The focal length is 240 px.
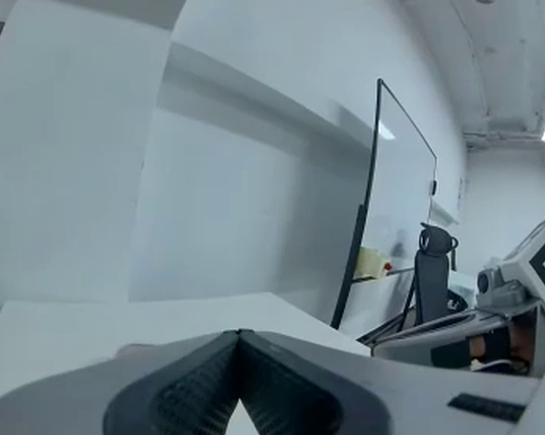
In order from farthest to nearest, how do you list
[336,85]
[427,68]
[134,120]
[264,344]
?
[427,68] > [336,85] > [134,120] > [264,344]

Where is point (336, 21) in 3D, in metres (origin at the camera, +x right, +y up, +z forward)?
(0.346, 0.948, 0.966)

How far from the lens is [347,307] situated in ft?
5.272

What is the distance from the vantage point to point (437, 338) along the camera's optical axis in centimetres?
14.9

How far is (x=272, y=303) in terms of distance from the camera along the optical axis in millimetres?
748

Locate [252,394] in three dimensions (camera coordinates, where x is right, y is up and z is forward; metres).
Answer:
(-0.007, -0.080, 0.091)

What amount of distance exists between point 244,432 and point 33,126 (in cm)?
66.9

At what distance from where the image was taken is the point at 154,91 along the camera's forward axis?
48.3 cm

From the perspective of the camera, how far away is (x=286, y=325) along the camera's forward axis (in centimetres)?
61.4

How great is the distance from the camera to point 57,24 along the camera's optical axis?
0.298 meters

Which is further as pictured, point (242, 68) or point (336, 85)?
point (336, 85)

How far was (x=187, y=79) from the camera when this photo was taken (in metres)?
0.696

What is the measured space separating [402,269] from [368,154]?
0.735 metres

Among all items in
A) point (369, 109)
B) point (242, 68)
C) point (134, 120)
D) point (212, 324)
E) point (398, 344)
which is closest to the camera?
point (398, 344)

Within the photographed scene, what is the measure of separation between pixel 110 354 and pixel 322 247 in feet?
3.755

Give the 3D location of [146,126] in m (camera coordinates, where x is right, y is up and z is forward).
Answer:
(-0.290, 0.218, 0.486)

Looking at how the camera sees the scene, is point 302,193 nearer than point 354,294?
Yes

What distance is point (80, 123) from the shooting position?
386 millimetres

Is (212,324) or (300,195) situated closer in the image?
(212,324)

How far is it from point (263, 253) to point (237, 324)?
485 millimetres

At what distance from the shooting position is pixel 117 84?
421 mm

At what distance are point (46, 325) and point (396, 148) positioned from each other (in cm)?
141.1

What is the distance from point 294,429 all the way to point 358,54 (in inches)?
57.96
